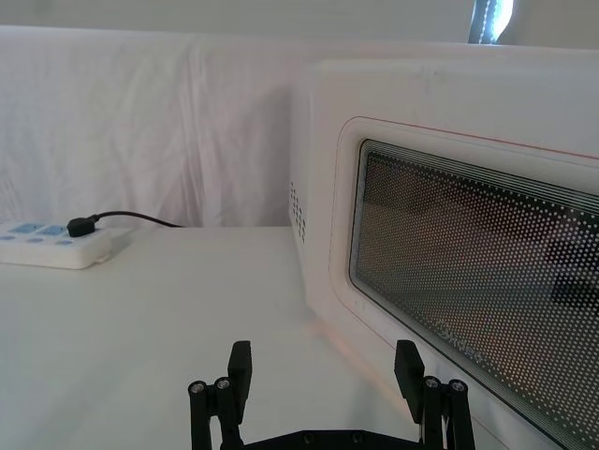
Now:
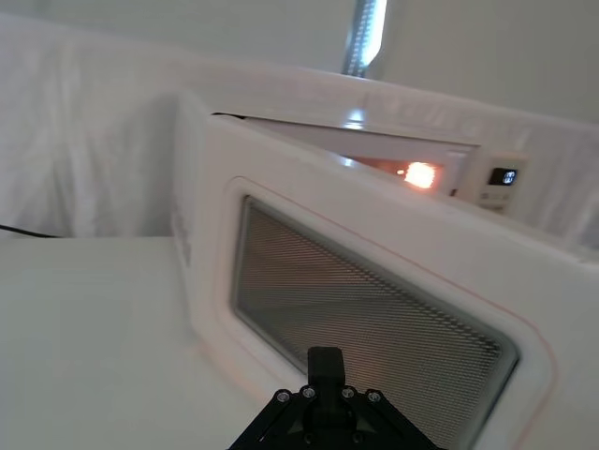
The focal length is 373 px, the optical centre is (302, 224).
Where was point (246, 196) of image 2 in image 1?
[363, 141]
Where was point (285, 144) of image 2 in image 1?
[407, 60]
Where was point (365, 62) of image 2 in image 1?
[495, 33]
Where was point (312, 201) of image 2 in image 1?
[444, 117]
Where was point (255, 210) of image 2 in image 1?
[373, 156]
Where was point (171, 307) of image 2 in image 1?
[288, 288]
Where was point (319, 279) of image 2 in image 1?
[457, 223]
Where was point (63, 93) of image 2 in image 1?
[192, 93]
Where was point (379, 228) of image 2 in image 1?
[547, 124]
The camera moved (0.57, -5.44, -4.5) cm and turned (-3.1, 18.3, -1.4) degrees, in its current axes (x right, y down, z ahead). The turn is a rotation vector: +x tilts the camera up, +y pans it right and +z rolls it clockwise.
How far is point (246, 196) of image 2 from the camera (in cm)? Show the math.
In image 1: (363, 141)
Lens distortion: small
With the camera's turn undone = (363, 141) rotated by (3.1, -18.3, 1.4) degrees = (245, 120)
Shift in y = 120 - 196 = -76 px
Pixels from centre = 120 - 224 = -104 px
Depth = (focal length × move down - pixels from centre × move ahead) / shift = (373 × (-5.44) - (-104) × (-4.5)) / (-76) = (-2029.12 - 468) / (-76) = -2497.12 / (-76) = 32.9 cm
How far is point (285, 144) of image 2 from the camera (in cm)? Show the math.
In image 1: (407, 60)
Lens distortion: small
With the camera's turn undone = (407, 60) rotated by (3.1, -18.3, 1.4) degrees = (290, 43)
Shift in y = 43 - 144 = -101 px
Pixels from centre = 43 - 224 = -181 px
Depth = (focal length × move down - pixels from centre × move ahead) / shift = (373 × (-5.44) - (-181) × (-4.5)) / (-101) = (-2029.12 - 814.5) / (-101) = -2843.62 / (-101) = 28.2 cm
